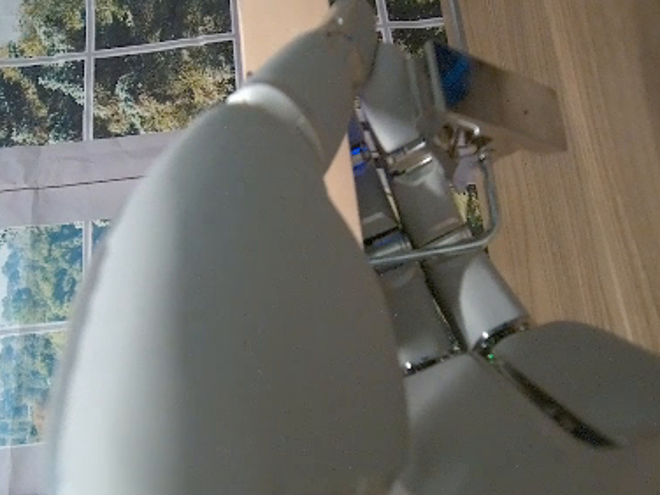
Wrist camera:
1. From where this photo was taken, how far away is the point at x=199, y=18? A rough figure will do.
0.54 m
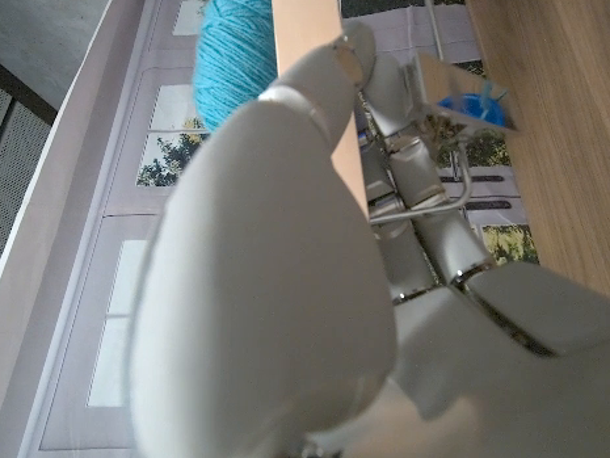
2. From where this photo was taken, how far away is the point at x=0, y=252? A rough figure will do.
1.09 m
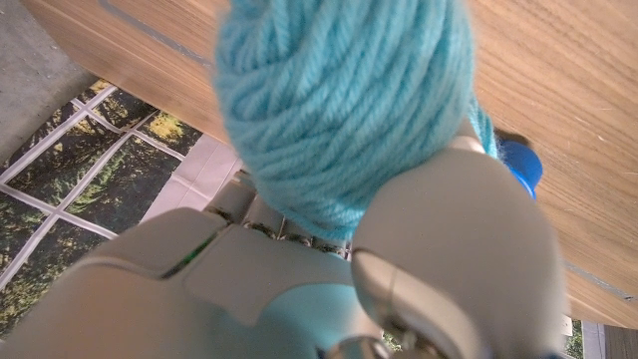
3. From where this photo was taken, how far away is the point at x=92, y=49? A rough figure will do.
0.44 m
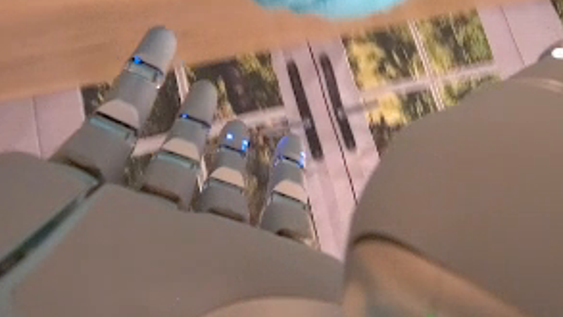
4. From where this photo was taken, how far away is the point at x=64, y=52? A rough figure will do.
0.40 m
